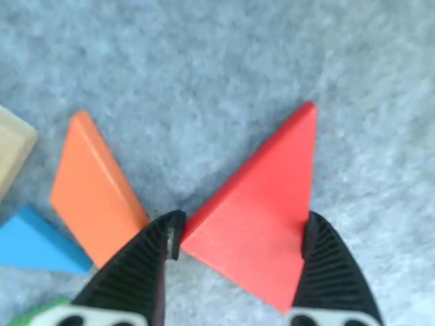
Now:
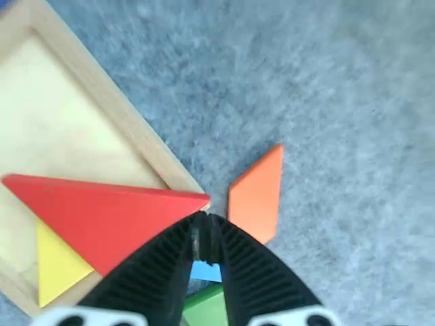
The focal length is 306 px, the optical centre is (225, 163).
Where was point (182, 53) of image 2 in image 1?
out of view
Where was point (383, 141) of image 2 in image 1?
[210, 117]
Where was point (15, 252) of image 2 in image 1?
out of view
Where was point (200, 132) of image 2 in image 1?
out of view
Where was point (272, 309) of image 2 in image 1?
on the gripper
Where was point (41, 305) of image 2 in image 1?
out of view
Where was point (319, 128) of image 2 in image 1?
[107, 102]
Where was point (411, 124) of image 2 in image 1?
[249, 87]
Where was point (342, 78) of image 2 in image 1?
[114, 19]
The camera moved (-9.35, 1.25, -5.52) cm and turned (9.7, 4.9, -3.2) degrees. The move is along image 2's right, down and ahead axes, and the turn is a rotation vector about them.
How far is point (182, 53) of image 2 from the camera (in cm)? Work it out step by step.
Match in image 1: out of view, so can't triangulate
Depth by eye: about 14.1 cm
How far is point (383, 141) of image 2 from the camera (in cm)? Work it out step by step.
Match in image 1: (210, 117)
Lens distortion: small
With the camera's turn undone = (210, 117) rotated by (-9.7, -4.9, 3.2) degrees = (185, 168)
Shift in x = 185 - 383 = -198 px
Pixels from centre = 185 - 225 = -40 px
Depth = (focal length * move right - pixels from centre * move ahead) / shift = (306 * (-9.35) - (-40) * (-5.52)) / (-198) = (-2861.1 - 220.8) / (-198) = -3081.9 / (-198) = 15.6 cm
